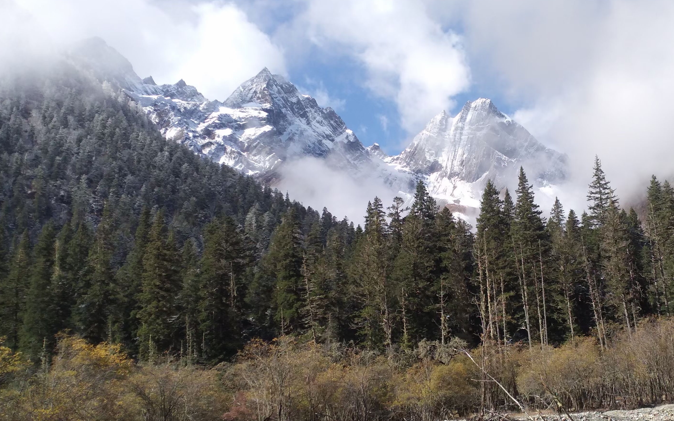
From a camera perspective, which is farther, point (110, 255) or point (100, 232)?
point (100, 232)

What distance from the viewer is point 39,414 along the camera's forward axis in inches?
767

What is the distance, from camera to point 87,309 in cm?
4966

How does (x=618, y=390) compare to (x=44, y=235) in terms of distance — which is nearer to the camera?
(x=618, y=390)

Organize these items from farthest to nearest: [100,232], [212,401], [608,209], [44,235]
1. [100,232]
2. [44,235]
3. [608,209]
4. [212,401]

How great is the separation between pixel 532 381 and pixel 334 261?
87.9 feet

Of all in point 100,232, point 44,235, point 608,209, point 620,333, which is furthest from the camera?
point 100,232

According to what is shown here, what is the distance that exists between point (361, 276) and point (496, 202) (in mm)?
20745

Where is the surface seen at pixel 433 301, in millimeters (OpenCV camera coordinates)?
(9594, 9141, 45121)

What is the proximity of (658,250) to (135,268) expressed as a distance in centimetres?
5889

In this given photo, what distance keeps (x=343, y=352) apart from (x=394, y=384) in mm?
6656

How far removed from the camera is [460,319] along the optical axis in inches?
1780

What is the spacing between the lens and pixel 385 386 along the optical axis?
34.9 m

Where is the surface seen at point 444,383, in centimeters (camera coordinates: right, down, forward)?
(806, 1298, 3360)

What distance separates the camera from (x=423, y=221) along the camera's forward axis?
53.3m

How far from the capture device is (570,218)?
206ft

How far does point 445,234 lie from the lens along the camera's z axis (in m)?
51.5

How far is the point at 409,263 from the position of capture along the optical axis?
45834mm

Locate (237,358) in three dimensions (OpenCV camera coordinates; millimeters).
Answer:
(-9442, 14106, 42780)

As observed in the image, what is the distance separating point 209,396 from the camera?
30.4m

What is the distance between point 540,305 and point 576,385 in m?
12.0

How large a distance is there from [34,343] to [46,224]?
3316cm

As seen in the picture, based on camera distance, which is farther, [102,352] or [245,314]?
[245,314]
